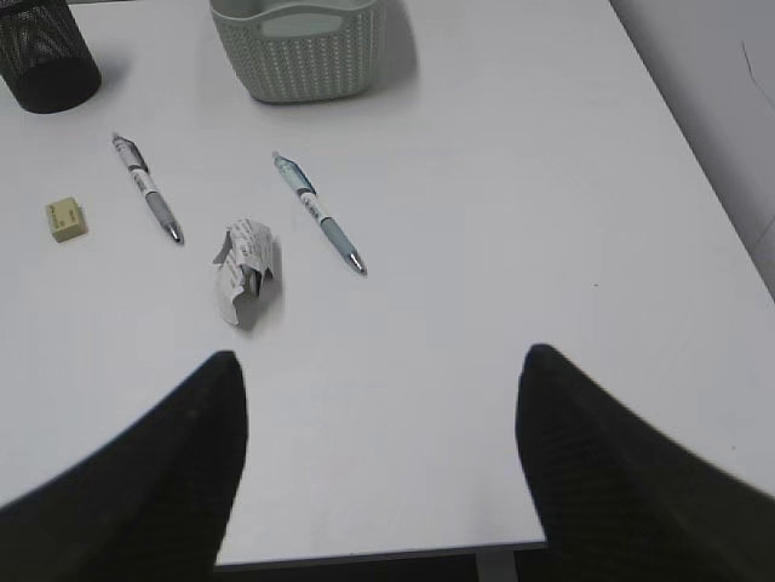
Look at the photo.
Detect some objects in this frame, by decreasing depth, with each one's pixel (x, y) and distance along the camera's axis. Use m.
black mesh cup: [46, 63]; 0.513 m
pen: [126, 149]; 0.497 m
gray plastic basket: [313, 50]; 0.486 m
pen: [294, 177]; 0.473 m
small beige block: [65, 218]; 0.447 m
crumpled paper: [245, 260]; 0.373 m

